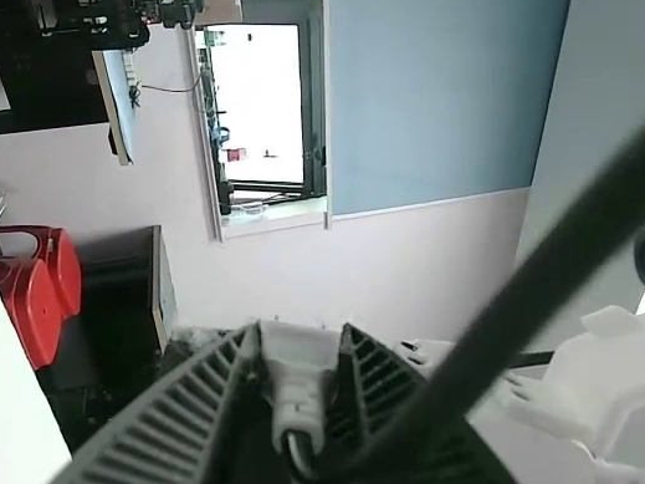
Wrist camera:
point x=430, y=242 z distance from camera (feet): 9
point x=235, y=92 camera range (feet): 7
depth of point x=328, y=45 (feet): 7
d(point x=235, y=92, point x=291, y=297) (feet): 3
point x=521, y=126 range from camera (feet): 8
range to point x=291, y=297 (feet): 9
